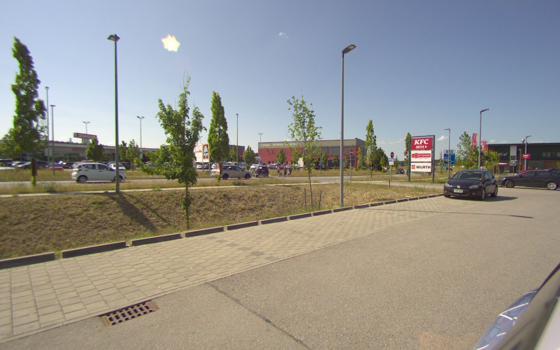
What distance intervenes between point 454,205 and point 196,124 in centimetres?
1090

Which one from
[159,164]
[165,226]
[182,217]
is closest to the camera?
[159,164]

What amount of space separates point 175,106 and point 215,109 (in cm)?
1071

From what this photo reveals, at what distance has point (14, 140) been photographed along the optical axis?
1401 centimetres

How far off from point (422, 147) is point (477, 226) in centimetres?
2278

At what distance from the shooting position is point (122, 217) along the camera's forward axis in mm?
11966

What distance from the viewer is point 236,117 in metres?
54.0

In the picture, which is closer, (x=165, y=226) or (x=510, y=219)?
(x=510, y=219)

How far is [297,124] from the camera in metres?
15.2

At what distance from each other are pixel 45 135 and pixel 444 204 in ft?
64.1

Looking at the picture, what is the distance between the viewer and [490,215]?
9493mm

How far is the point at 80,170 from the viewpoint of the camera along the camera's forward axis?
2133 cm

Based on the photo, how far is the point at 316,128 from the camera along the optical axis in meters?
15.7

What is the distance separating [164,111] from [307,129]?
7.81m

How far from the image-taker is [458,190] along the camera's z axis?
48.6ft

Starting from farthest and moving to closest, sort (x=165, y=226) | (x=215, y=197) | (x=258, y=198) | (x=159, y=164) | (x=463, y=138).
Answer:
(x=463, y=138)
(x=258, y=198)
(x=215, y=197)
(x=165, y=226)
(x=159, y=164)

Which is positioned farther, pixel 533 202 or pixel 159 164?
pixel 533 202

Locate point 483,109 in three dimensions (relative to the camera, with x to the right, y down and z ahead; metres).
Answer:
(16.09, -4.96, 23.17)

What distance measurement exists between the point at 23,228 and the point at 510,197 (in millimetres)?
22285

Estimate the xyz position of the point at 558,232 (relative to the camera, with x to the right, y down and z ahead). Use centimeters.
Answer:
(671, 132, 713)

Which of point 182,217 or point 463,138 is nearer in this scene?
point 182,217

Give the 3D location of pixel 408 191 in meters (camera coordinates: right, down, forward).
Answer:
(8.13, 1.00, 18.57)

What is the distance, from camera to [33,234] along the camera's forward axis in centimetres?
968
